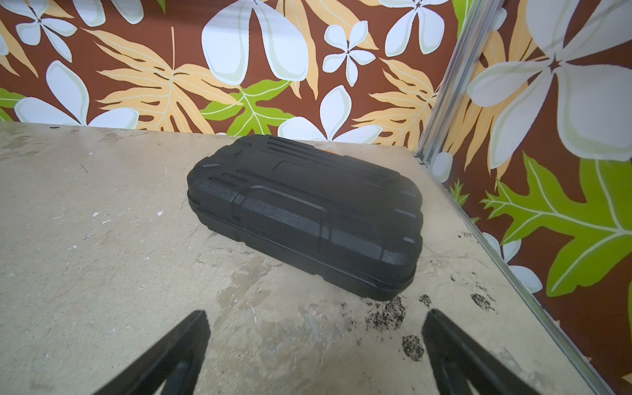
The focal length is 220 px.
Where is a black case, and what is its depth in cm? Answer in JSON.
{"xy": [326, 210], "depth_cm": 20.3}
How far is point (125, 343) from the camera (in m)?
0.17
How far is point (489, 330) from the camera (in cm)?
20.3
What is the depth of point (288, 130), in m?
0.48
